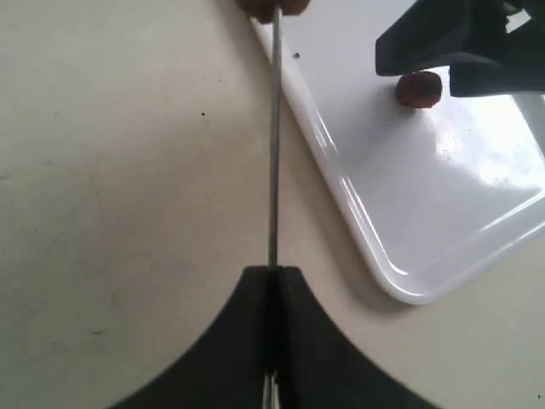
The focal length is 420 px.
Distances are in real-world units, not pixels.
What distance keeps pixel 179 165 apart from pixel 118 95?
4.8 centimetres

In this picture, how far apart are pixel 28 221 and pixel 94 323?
0.056 meters

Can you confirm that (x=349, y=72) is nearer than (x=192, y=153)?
No

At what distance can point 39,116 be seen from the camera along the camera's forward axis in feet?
0.677

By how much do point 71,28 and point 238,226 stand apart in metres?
0.136

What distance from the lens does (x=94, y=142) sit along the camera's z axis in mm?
211

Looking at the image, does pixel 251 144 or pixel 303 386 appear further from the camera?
pixel 251 144

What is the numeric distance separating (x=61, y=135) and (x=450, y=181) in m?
0.231

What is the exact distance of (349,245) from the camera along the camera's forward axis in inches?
9.54

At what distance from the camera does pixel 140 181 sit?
0.214 metres

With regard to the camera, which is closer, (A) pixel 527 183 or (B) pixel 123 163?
(B) pixel 123 163

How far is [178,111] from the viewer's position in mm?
229

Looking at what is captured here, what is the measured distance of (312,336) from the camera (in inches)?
3.17

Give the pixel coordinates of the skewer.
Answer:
(274,153)

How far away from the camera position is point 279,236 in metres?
0.230

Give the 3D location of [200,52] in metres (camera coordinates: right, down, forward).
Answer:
(-0.040, -0.076, 0.242)

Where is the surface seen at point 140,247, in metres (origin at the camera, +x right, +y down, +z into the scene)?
(-0.064, 0.030, 0.206)

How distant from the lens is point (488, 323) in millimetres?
260
